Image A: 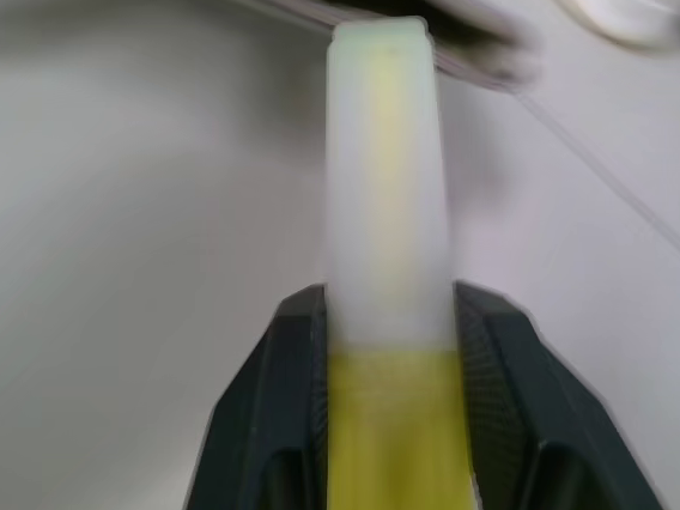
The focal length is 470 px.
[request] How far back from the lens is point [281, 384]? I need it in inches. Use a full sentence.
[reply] The range from the camera to point [281, 384] is 2.5 inches.
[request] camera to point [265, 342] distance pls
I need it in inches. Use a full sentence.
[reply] From the lens, point [265, 342] is about 2.8 inches away.
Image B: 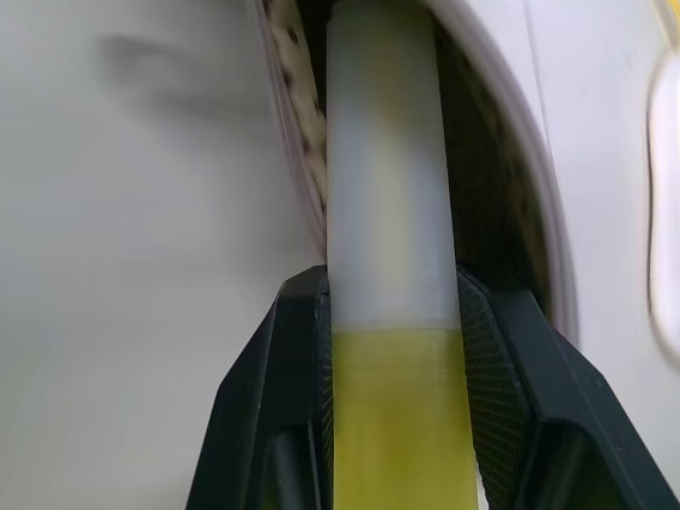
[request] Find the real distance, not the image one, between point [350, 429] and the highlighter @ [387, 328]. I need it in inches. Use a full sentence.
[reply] Taking depth into account, point [350, 429] and the highlighter @ [387, 328] are 0.7 inches apart.
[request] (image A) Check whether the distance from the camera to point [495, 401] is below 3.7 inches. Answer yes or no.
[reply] yes
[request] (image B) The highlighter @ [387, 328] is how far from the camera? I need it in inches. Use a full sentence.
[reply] The highlighter @ [387, 328] lies at roughly 3.3 inches from the camera.
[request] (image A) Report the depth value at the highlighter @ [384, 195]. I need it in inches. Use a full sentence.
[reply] The highlighter @ [384, 195] sits 3.7 inches from the camera.
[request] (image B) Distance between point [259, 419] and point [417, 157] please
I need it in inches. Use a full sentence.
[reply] The 3D distance between point [259, 419] and point [417, 157] comes to 2.3 inches.
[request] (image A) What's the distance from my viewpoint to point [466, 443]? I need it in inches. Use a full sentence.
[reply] The scene depth at point [466, 443] is 3.0 inches.
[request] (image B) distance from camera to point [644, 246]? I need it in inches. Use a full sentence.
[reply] The range from the camera to point [644, 246] is 12.0 inches.
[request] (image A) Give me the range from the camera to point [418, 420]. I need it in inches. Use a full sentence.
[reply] The depth of point [418, 420] is 3.1 inches.
